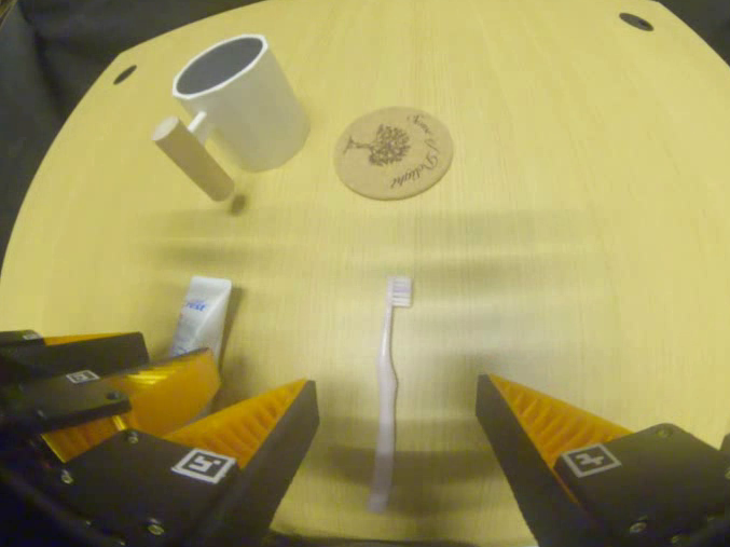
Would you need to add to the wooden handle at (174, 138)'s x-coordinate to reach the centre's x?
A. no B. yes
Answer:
B
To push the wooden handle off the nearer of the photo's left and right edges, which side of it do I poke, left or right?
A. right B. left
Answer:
A
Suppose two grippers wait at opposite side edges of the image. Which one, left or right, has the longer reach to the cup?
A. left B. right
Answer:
B
